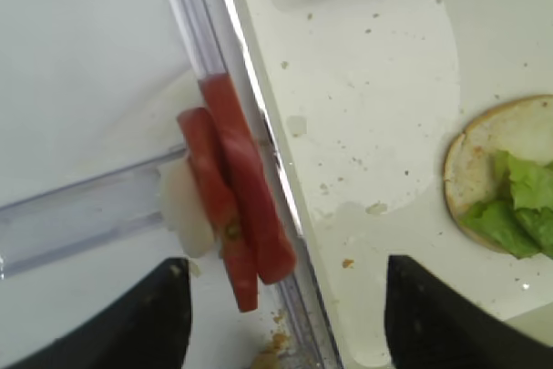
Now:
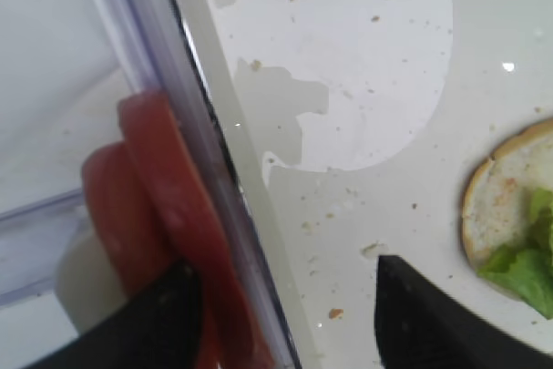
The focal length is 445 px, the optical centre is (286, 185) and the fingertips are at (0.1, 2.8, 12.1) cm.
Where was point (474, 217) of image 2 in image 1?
[453, 180]
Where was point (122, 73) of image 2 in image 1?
[190, 72]
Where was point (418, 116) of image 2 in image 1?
[405, 101]
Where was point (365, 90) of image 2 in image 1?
[364, 83]
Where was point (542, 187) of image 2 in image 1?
[501, 150]
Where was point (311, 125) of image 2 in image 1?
[324, 106]
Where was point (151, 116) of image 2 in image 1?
[221, 86]
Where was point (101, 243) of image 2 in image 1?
[189, 167]
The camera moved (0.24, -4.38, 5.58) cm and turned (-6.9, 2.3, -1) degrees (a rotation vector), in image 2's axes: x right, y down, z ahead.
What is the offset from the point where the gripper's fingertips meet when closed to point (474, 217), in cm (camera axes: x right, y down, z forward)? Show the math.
Match in image 1: (453, 180)
Lens distortion: small
Without the rotation = (453, 180) rotated by (6.9, -2.3, 1) degrees = (435, 129)
Shift in y = 129 - 217 = -88 px
Pixels from centre = 129 - 185 = -56 px
Depth = (focal length × move down - pixels from centre × move ahead) / shift = (445 × (-4.38) - (-56) × 5.58) / (-88) = (-1949.1 - (-312.48)) / (-88) = -1636.62 / (-88) = 18.6 cm
Right of the camera = (x - centre x) × depth / focal length = (474 - 286) × 18.6 / 445 = 7.9 cm
Down from the camera = (y - centre y) × depth / focal length = (217 - 185) × 18.6 / 445 = 1.3 cm
From the fingertips = (right, down, depth) - fingertips = (7.9, 1.3, 18.6) - (0.1, 2.8, 12.1) = (7.8, -1.5, 6.5) cm
Would the fingertips close on that exact spot? no
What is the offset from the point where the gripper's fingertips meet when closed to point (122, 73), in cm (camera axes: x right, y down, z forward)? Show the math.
Match in image 1: (190, 72)
Lens distortion: small
Without the rotation = (190, 72) rotated by (6.9, -2.3, 1) degrees = (169, 9)
Shift in y = 9 - 73 = -64 px
Pixels from centre = 9 - 185 = -176 px
Depth = (focal length × move down - pixels from centre × move ahead) / shift = (445 × (-4.38) - (-176) × 5.58) / (-64) = (-1949.1 - (-982.08)) / (-64) = -967.02 / (-64) = 15.1 cm
Right of the camera = (x - centre x) × depth / focal length = (122 - 286) × 15.1 / 445 = -5.6 cm
Down from the camera = (y - centre y) × depth / focal length = (73 - 185) × 15.1 / 445 = -3.8 cm
From the fingertips = (right, down, depth) - fingertips = (-5.6, -3.8, 15.1) - (0.1, 2.8, 12.1) = (-5.7, -6.6, 3.0) cm
Would the fingertips close on that exact spot? no
